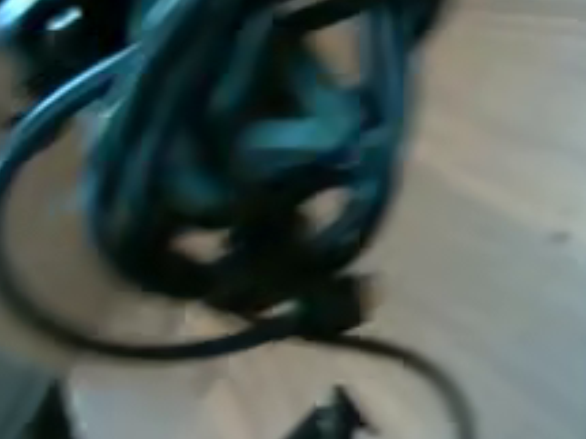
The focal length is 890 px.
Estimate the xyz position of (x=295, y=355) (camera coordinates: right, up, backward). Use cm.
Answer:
(0.6, -10.2, -69.8)

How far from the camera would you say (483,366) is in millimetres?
513

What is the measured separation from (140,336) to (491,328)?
1.755 feet

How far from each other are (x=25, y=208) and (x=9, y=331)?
0.469ft

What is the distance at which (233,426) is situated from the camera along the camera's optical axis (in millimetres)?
734

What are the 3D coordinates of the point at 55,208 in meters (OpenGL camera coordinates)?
(-0.252, 0.015, -1.049)

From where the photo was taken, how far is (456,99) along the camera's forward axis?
64.8 centimetres

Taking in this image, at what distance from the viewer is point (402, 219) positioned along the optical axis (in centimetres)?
64.8

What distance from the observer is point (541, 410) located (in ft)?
1.52

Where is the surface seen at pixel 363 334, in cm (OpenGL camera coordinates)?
(5.2, -7.9, -63.1)

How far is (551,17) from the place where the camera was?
0.59 m

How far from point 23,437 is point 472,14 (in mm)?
2260

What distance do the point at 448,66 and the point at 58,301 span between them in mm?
589

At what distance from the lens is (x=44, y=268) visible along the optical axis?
1.07m

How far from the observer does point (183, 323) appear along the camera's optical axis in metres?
0.90

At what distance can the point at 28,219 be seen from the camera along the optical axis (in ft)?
3.43
